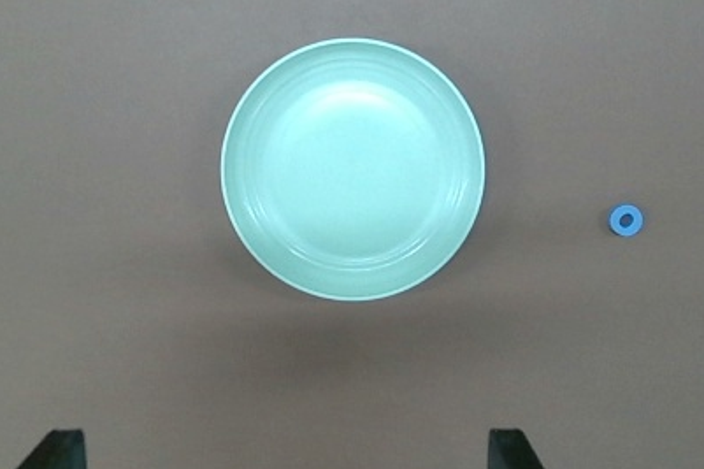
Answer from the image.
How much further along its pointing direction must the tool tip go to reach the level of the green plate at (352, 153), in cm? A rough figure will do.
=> 37 centimetres
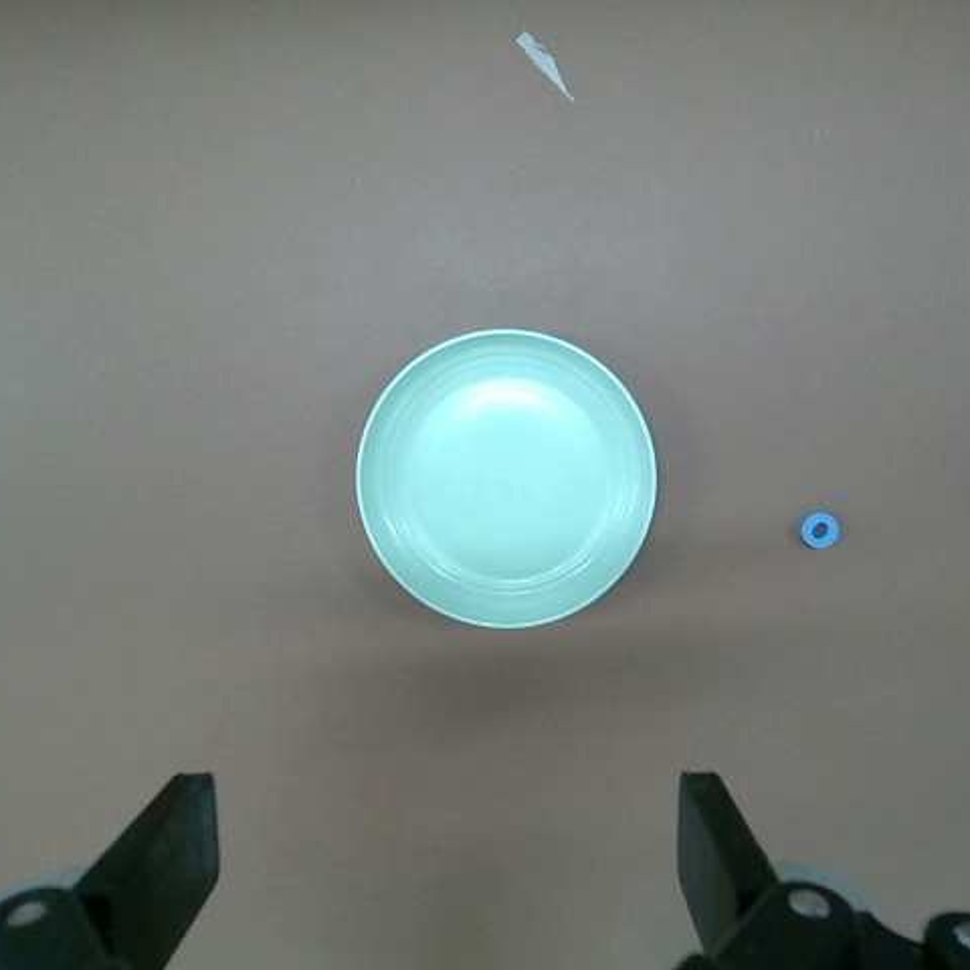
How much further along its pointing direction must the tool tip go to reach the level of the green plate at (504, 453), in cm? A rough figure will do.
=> 37 centimetres
